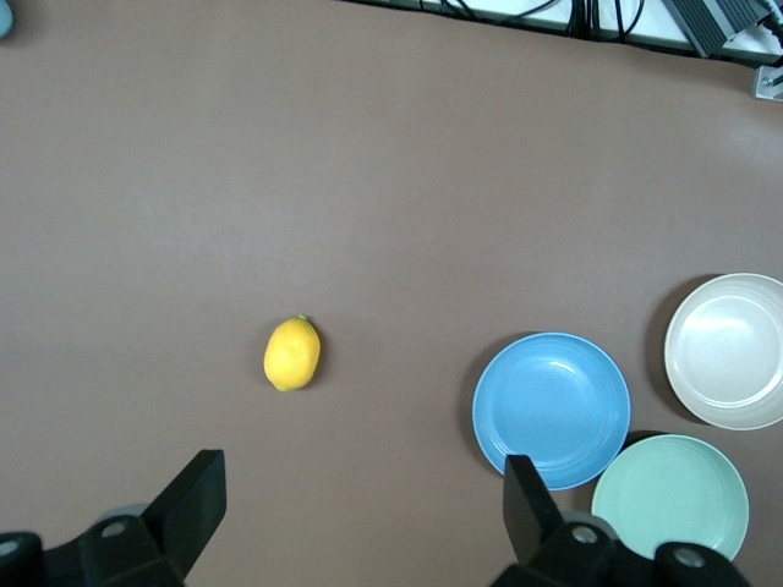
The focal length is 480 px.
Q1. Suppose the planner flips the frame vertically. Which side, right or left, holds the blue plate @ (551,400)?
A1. Right

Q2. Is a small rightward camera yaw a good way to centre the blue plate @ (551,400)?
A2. Yes

